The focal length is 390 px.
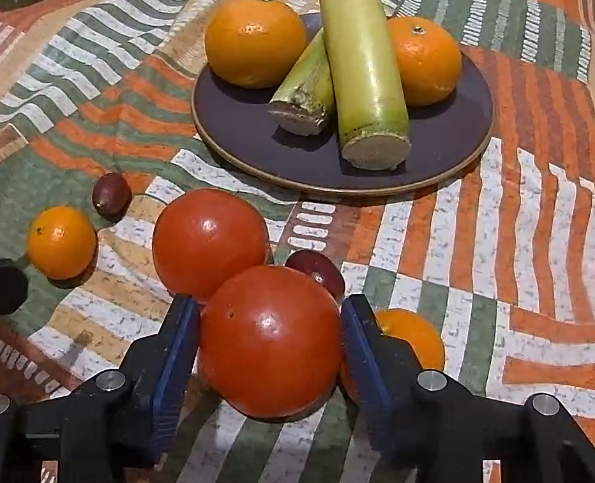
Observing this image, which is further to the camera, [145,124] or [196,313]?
[145,124]

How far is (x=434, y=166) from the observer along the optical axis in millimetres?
190

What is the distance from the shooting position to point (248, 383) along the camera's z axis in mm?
106

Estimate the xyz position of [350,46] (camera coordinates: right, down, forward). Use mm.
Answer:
(28, -98, 182)

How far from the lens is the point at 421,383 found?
7.6 centimetres

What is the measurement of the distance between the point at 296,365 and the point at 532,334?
107 mm

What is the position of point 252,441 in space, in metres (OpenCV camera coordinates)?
(-0.013, 0.065, 0.116)

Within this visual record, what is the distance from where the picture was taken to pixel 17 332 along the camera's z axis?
138mm

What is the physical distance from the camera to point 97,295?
0.505 feet

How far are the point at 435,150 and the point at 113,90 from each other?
0.756 feet

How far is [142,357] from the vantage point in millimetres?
83

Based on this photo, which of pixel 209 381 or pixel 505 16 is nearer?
pixel 209 381

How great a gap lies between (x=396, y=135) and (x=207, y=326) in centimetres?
11.8

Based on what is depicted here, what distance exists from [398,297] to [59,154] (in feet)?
0.72

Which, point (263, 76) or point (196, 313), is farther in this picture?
point (263, 76)

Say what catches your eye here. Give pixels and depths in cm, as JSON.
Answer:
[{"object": "shorter stalk", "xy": [308, 85], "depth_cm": 19.2}, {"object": "striped patchwork cloth", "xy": [566, 235], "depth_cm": 17.7}, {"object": "dark purple plate", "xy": [464, 145], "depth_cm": 19.4}, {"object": "longer stalk", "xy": [362, 69], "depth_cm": 17.9}]

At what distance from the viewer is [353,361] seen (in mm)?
98

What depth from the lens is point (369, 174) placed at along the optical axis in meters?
0.20
